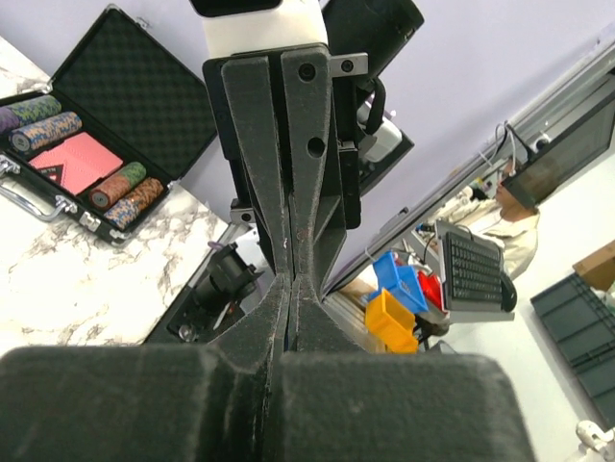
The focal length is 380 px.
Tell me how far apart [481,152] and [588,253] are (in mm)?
2313

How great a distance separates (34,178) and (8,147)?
71 mm

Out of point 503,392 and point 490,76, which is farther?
point 490,76

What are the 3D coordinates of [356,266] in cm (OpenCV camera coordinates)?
(11.4, 7.5, 93.5)

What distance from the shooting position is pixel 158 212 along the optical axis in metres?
0.77

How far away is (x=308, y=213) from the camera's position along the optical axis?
16.5 centimetres

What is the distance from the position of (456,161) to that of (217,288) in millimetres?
561

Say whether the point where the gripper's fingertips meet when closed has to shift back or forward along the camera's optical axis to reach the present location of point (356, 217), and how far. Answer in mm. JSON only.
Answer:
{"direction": "forward", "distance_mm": 69}

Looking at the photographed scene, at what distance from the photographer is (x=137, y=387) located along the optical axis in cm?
3.1

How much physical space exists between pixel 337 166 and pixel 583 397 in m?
2.50

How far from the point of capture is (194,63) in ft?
2.58

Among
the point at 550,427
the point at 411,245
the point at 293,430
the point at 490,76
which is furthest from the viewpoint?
the point at 550,427

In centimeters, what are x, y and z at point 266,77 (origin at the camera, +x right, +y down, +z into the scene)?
(-1.9, -7.0, 16.7)

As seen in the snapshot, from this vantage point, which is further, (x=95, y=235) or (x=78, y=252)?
(x=95, y=235)

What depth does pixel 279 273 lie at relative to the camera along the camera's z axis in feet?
0.52

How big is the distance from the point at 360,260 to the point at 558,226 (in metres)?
2.57

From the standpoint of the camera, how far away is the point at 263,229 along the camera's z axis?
0.696 ft

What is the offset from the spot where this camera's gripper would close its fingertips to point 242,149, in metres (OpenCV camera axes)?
(-0.025, -0.058, 0.024)

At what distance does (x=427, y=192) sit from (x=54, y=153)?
0.74 metres

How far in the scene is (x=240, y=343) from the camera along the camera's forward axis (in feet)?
0.27

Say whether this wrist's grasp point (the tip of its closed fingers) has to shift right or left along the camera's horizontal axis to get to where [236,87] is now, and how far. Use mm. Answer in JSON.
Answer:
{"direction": "left", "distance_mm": 27}

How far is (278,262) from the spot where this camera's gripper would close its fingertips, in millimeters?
17

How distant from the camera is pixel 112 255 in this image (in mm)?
626

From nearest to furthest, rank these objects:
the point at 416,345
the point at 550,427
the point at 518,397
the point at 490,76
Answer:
the point at 490,76, the point at 416,345, the point at 550,427, the point at 518,397

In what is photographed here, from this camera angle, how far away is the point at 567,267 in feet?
8.38

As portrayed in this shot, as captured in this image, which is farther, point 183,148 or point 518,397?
point 518,397

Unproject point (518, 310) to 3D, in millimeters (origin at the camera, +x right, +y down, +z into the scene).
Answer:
(1489, 533, 2667)
